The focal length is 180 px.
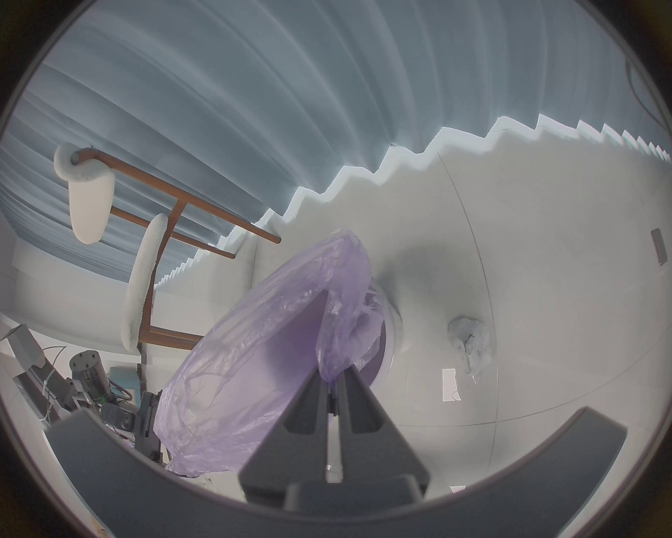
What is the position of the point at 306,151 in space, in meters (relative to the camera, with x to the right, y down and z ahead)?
(-0.088, -0.357, 0.489)

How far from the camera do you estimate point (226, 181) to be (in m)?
0.587

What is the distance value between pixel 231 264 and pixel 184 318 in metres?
0.668

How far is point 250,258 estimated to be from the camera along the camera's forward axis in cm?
76.0

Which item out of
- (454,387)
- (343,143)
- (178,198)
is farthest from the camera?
(343,143)

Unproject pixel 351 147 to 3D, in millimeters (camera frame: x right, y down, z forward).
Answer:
(50, -375, 493)

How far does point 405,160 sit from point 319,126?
281 millimetres

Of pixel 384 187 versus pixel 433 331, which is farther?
pixel 384 187

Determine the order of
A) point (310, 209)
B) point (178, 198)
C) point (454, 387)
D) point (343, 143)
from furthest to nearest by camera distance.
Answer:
point (310, 209), point (343, 143), point (178, 198), point (454, 387)

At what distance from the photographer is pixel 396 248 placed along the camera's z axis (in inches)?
17.34

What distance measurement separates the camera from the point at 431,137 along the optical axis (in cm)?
41.2

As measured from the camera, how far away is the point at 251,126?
1.326 feet

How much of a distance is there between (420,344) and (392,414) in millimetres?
176

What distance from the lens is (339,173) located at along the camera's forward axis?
622 mm

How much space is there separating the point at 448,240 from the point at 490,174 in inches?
9.14

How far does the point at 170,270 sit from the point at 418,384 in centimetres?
210.3

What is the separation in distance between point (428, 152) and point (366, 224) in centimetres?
30.2

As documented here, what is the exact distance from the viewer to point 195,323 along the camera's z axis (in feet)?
2.996

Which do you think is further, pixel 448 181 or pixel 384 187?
pixel 384 187

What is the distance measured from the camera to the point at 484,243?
0.325 meters

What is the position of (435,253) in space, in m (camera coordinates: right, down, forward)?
(0.228, -0.037, 0.382)

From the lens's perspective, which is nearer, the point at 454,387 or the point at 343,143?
the point at 454,387

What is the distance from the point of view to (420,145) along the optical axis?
452mm
